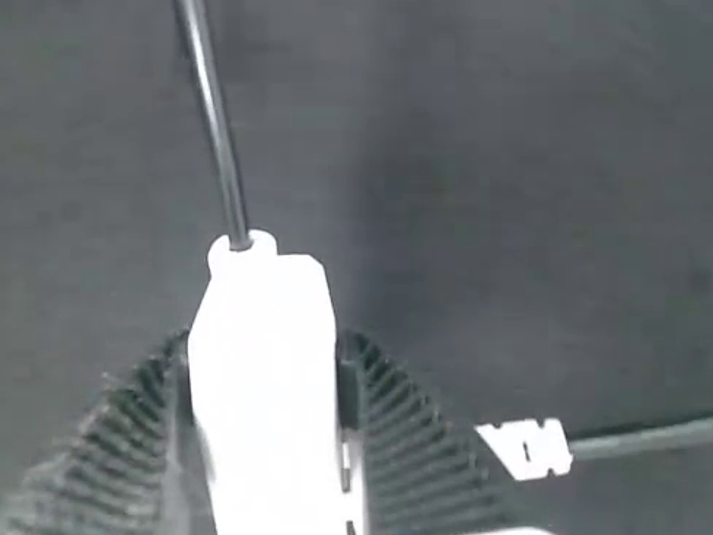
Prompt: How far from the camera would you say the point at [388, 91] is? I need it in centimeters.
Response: That's 15.3 cm.

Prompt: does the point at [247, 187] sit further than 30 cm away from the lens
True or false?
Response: false

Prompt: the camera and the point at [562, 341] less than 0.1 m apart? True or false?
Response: false

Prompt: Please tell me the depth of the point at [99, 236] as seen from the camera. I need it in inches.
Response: Estimated at 6.0 in.

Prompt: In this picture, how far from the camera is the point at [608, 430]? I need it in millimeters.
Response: About 184 mm.

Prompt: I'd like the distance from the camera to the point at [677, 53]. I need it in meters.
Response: 0.159 m.

